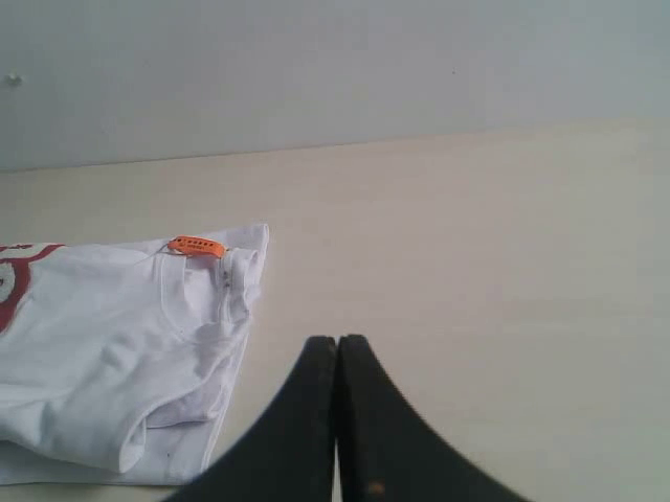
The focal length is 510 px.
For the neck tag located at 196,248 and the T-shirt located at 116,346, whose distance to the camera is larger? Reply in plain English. The neck tag, I'd say.
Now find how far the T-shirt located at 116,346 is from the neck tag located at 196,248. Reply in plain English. Close to 0.109 m.
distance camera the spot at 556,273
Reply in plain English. Approximately 0.417 m.
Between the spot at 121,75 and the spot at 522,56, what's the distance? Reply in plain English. I'd say 0.474 m.
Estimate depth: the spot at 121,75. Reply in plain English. I'd say 0.632 m.
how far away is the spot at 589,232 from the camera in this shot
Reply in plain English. Somewhere near 0.457 m.
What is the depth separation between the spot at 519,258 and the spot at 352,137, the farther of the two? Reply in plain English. Around 0.236 m deeper.
